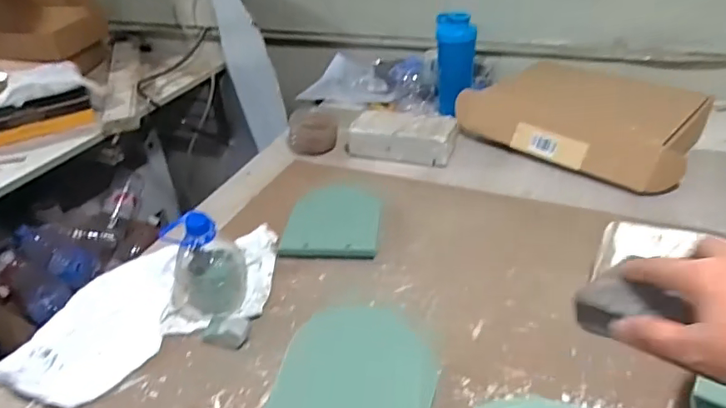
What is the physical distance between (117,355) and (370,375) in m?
0.336

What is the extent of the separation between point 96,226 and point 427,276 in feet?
4.682

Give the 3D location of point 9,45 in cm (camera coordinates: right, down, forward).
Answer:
(-97.7, -43.8, 147.2)

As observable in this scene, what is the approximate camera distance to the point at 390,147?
1.077m

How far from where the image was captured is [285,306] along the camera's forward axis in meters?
0.745

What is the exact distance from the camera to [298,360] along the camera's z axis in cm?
56.9

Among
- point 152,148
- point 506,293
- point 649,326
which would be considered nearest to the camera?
point 649,326

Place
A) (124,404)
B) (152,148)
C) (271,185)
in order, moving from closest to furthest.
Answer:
(124,404) → (271,185) → (152,148)

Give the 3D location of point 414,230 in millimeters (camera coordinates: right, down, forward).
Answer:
(84, 43, 872)

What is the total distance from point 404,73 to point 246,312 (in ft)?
2.713

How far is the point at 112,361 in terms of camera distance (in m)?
0.659

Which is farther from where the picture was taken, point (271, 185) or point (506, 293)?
point (271, 185)

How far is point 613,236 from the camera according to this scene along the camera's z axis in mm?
677

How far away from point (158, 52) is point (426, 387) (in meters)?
1.733

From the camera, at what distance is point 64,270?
1.555 m

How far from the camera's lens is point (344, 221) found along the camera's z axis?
32.02 inches

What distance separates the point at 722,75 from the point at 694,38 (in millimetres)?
105

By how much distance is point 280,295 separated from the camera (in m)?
0.764

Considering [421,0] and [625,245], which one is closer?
[625,245]

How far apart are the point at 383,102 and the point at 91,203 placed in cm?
110.3

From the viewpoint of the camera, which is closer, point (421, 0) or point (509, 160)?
point (509, 160)

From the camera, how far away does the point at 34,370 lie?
2.113 ft

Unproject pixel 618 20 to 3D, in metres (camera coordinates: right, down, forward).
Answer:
(0.603, -0.434, 1.258)
